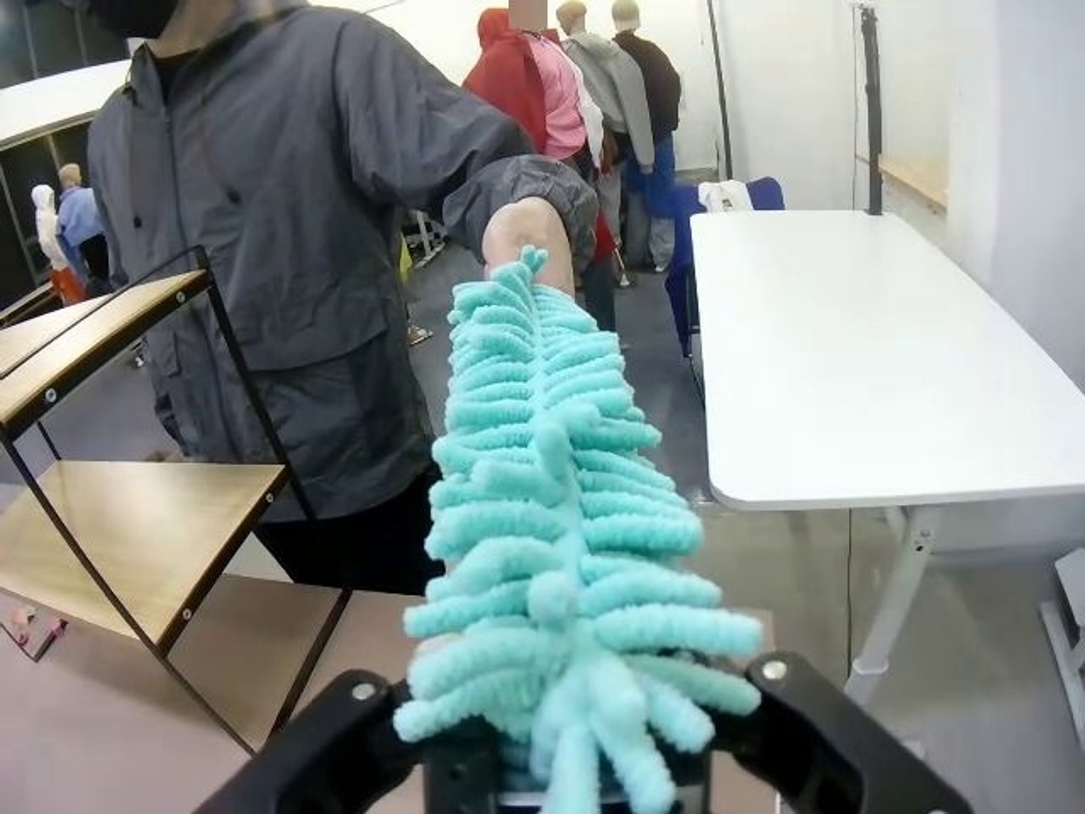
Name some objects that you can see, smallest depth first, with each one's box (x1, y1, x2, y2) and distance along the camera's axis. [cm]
gray hoodie: [90, 0, 597, 517]; 52.3 cm
mannequin: [465, 7, 617, 331]; 192.3 cm
pink shirt: [527, 36, 587, 159]; 205.2 cm
white cloth: [698, 181, 754, 212]; 213.0 cm
white cloth: [561, 51, 604, 170]; 216.4 cm
mannequin: [556, 0, 654, 236]; 263.6 cm
gray hoodie: [563, 32, 654, 168]; 263.9 cm
mannequin: [612, 0, 682, 273]; 307.2 cm

